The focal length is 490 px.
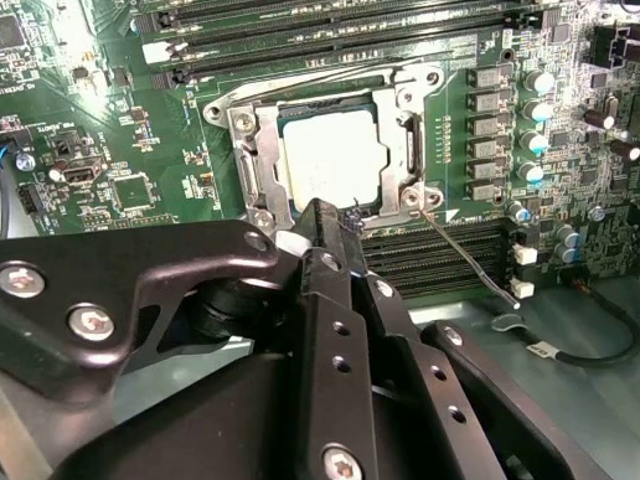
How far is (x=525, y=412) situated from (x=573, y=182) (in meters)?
0.18

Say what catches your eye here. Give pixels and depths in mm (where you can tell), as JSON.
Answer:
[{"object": "thin wire lever", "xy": [464, 253]}, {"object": "cover", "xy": [256, 175], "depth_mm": 218}, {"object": "cpu", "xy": [329, 163], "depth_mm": 217}]

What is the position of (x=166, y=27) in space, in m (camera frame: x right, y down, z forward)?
(-0.058, -0.080, 0.184)

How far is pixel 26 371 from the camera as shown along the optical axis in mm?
63

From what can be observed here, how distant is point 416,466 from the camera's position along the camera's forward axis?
3.08 inches

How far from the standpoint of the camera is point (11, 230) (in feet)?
0.79

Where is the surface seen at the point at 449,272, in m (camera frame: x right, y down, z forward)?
(0.067, 0.017, 0.259)

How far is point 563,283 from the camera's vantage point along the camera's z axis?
0.886ft

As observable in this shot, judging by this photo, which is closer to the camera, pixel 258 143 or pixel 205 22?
pixel 205 22

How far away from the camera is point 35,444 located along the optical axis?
0.06 m

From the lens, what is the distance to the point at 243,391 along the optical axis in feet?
0.25

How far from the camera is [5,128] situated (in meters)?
0.20

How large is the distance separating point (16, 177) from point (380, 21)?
171mm

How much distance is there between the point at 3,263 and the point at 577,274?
271mm

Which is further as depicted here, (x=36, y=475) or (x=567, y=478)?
(x=567, y=478)

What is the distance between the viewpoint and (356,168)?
0.722 feet

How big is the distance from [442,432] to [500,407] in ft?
0.09

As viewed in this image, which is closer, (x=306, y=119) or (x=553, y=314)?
(x=306, y=119)
